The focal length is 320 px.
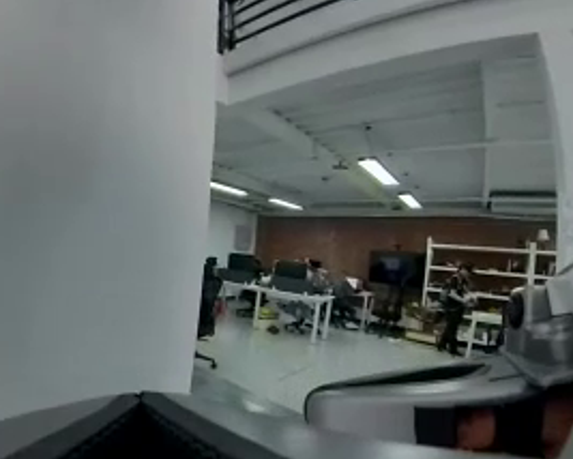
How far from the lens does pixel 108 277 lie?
30.6cm

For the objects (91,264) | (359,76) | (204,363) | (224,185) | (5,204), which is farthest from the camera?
(224,185)

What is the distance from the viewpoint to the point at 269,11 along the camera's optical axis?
2808 mm

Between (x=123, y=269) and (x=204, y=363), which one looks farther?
(x=204, y=363)

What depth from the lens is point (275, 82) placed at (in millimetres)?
2512

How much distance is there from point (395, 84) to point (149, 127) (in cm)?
301.8

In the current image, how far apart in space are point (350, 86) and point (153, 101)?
2928 millimetres

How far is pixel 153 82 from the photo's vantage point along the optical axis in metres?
0.362

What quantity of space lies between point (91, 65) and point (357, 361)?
5.093 m

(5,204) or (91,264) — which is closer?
(5,204)

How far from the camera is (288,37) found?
2.421m

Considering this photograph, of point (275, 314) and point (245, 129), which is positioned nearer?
point (245, 129)

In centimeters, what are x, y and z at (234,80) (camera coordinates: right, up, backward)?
(-37.5, 130.1, -272.6)

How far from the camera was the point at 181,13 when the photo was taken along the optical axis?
406 millimetres

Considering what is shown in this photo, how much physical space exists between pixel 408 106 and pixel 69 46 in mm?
3501

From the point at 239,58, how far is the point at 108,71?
2.668m

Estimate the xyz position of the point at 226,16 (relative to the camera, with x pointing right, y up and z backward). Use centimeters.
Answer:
(-43.7, 213.7, -295.2)

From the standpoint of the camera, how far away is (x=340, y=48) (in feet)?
7.415

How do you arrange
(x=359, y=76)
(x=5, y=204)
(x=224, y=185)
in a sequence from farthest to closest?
(x=224, y=185)
(x=359, y=76)
(x=5, y=204)

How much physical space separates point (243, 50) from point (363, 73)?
41.20 inches

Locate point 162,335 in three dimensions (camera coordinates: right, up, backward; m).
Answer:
(-0.147, -0.136, -0.374)

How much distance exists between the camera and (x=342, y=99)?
3.202 metres

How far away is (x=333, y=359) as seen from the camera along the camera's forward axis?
4.769 meters
